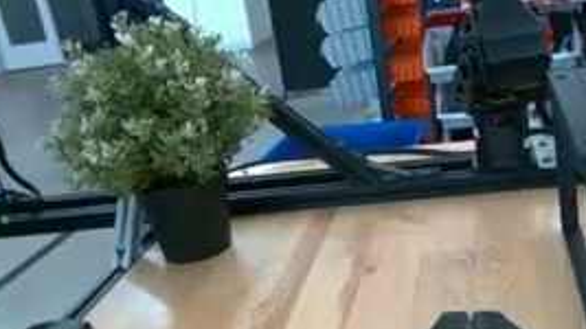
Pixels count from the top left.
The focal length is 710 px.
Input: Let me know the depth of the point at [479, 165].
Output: It's about 0.722 m away.
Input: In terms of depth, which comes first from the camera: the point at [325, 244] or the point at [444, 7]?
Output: Should be the point at [325, 244].
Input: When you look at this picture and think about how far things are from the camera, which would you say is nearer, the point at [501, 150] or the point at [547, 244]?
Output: The point at [547, 244], by the look of it.
